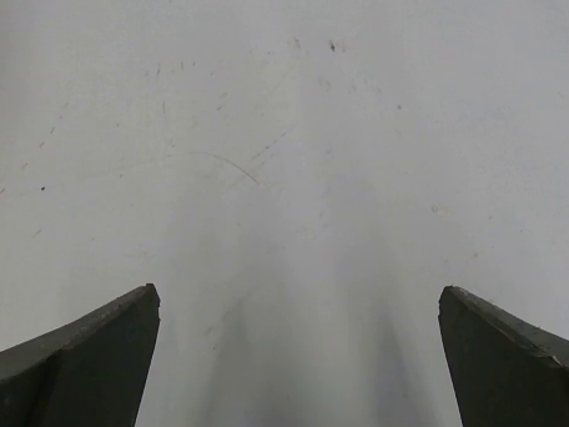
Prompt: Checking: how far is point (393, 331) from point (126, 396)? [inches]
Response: 4.8

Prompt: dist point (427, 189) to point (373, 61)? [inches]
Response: 3.7

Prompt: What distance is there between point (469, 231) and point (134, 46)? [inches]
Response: 9.3

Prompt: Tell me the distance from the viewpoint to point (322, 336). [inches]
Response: 8.2

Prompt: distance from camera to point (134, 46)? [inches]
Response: 12.6

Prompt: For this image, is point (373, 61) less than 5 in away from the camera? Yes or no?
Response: No.

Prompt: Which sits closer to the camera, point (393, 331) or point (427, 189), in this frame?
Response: point (393, 331)

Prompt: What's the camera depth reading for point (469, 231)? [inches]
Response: 9.0

